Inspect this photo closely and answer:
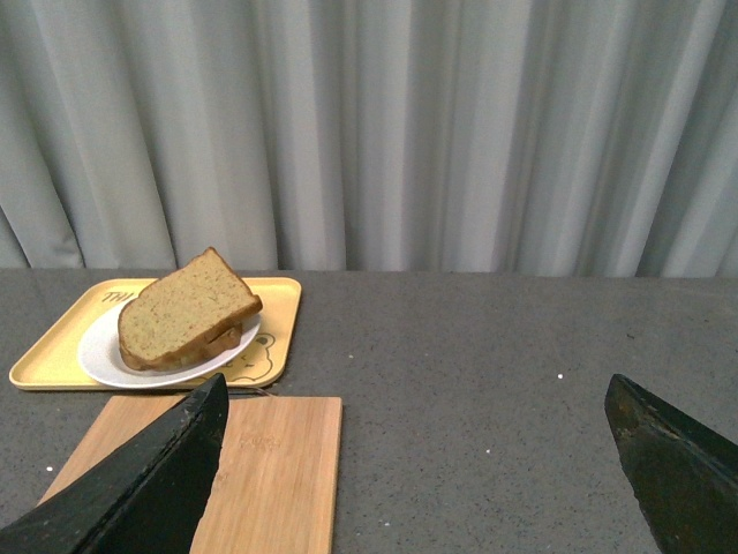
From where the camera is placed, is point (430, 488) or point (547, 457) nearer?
point (430, 488)

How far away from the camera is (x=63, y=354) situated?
55.9 centimetres

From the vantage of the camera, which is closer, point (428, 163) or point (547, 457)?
point (547, 457)

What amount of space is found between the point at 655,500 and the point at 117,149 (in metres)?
0.711

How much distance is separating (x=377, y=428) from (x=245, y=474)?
0.444ft

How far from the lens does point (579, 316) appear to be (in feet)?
2.057

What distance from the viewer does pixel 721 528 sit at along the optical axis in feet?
0.233

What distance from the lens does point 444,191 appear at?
71.4cm

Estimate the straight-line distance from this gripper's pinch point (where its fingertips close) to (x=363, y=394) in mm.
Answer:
409

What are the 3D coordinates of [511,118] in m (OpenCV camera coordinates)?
(0.191, -0.221, 0.616)

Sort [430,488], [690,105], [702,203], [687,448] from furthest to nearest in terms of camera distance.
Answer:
[702,203]
[690,105]
[430,488]
[687,448]

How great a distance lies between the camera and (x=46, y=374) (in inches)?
20.79

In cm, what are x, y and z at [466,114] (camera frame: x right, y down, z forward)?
(13.6, -23.5, 64.3)

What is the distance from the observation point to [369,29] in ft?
1.943

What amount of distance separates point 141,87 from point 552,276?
66.6 centimetres

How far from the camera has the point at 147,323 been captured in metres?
0.504

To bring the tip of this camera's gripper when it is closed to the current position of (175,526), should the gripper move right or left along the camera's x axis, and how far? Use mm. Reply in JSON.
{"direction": "left", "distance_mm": 41}

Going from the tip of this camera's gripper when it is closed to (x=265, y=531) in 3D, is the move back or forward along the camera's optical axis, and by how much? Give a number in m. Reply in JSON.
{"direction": "forward", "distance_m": 0.240}

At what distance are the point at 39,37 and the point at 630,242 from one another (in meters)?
0.854

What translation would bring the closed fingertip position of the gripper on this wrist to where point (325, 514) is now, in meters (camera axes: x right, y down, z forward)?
(-0.041, 0.155, 0.250)

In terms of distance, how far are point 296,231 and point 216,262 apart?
0.212m

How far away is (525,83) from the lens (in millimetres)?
598

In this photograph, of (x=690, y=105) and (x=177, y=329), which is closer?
(x=177, y=329)

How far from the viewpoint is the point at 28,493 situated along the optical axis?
1.296 ft

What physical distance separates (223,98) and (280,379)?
1.217 ft

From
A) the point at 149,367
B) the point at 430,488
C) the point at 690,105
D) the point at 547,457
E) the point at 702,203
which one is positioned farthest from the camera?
the point at 702,203

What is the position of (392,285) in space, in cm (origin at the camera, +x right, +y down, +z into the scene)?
(3.5, 0.5, 70.4)
